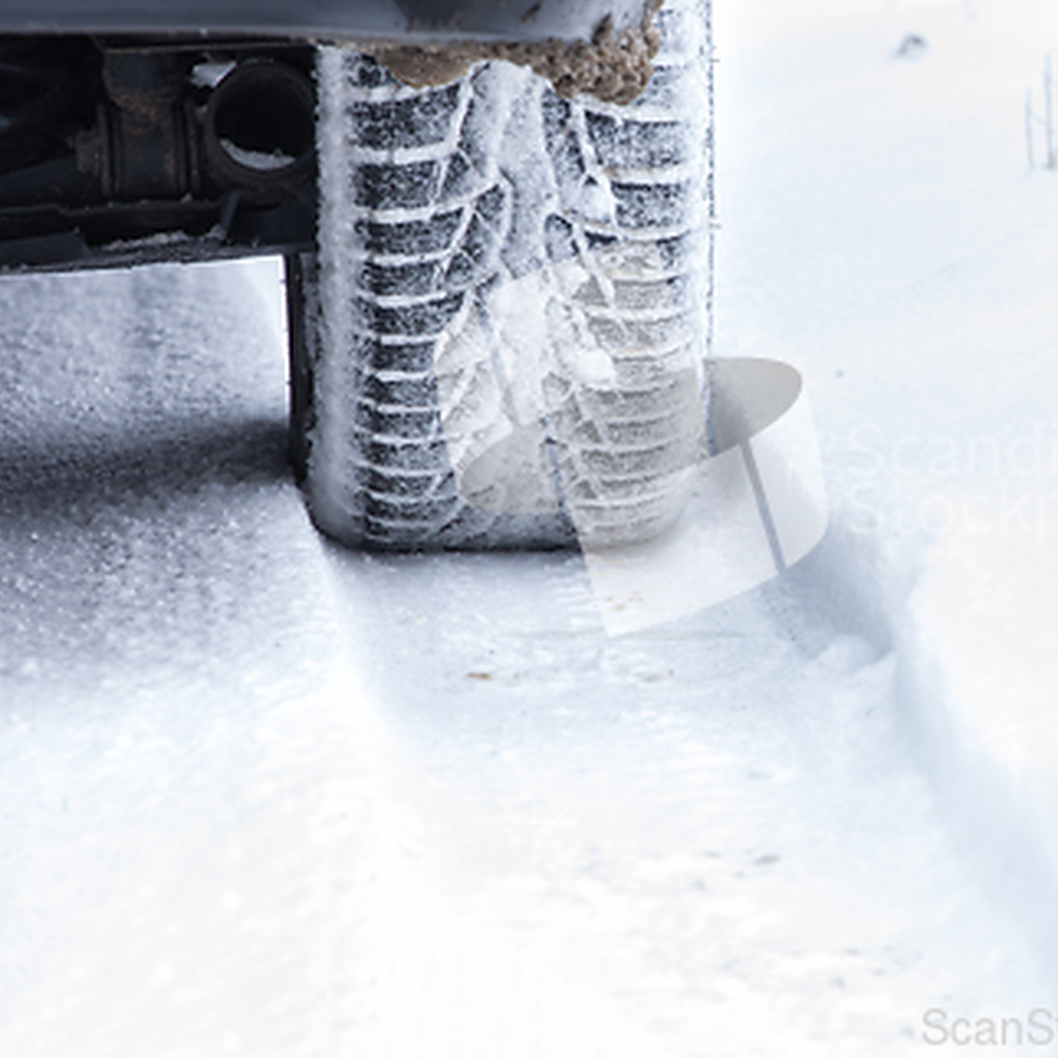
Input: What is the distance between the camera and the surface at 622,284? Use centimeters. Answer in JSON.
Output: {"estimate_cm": 125.3}
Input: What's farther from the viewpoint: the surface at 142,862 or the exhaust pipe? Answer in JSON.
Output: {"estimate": "exhaust pipe"}
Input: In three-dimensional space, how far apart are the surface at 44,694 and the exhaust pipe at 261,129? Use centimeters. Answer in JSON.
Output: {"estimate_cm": 33.0}
